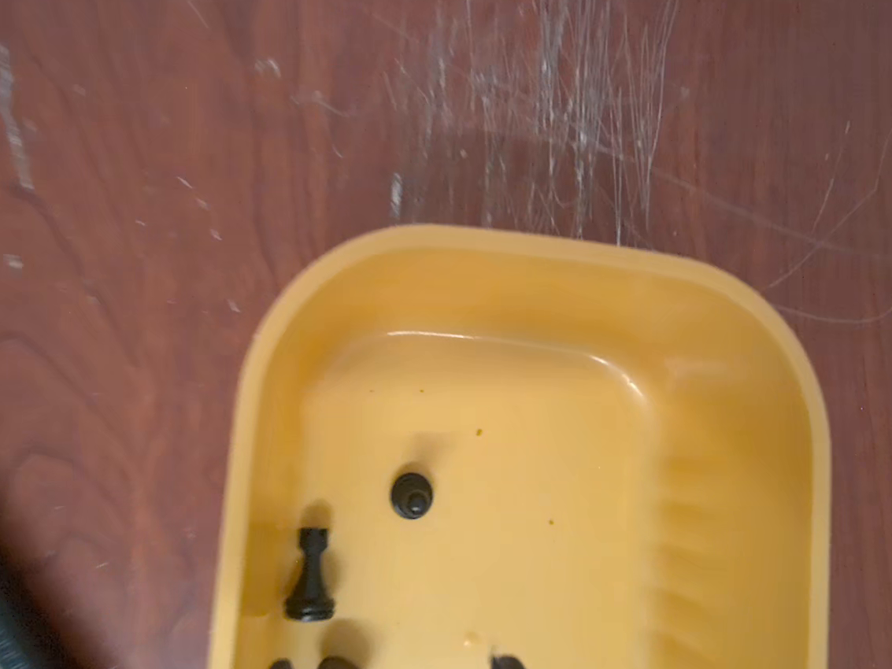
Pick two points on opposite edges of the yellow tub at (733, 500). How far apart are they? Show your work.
Physical size ≈ 16.7 cm
Edges: (219, 545), (826, 558)
Apparent size = √((826 − 219)² + (558 − 545)²) = 607 px
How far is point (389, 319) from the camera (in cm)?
19.6
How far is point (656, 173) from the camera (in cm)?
22.4
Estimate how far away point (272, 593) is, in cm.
17.3
